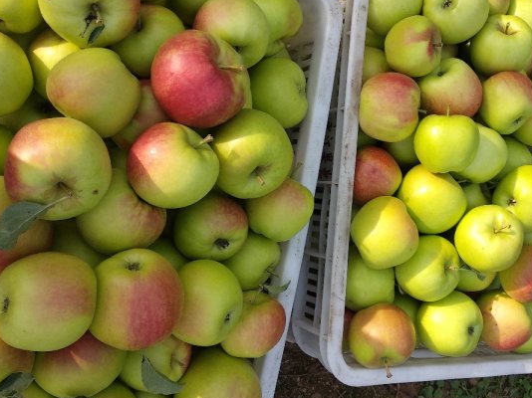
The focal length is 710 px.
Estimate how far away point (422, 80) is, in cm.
75.5
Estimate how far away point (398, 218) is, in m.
0.705
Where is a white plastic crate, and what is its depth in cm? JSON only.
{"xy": [344, 136], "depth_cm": 72.1}
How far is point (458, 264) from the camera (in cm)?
75.8
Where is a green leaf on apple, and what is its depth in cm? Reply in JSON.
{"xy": [16, 222], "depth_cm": 49.5}
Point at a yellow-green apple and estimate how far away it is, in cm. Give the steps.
Position in the image: (58, 166)
Opposite edges: (7, 152), (111, 180)
Size in the image = √((111 − 7)² + (180 − 152)²) = 108 px
Real size ≈ 7.9 cm
Distance = focal length × real size ÷ size in the image = 710 × 7.9 ÷ 108 = 51.9 cm
